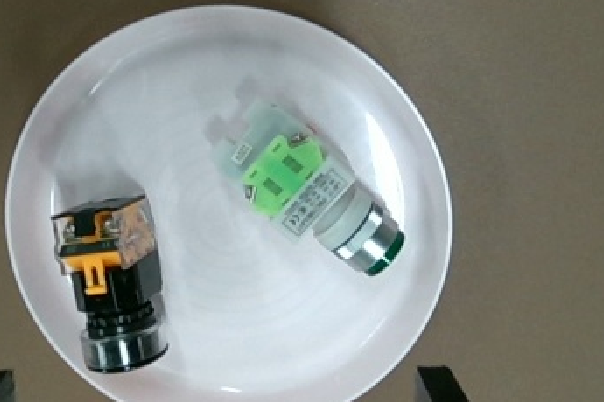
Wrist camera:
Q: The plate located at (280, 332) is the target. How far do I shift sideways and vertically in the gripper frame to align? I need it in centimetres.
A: right by 2.2, down by 4.4
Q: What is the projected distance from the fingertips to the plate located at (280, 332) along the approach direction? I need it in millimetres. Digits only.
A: 132
